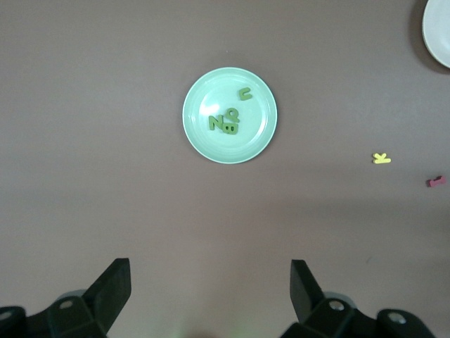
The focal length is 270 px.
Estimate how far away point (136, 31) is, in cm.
58.0
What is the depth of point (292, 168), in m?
0.608
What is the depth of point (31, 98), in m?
0.615
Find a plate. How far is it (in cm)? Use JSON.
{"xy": [230, 107], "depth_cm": 59.0}
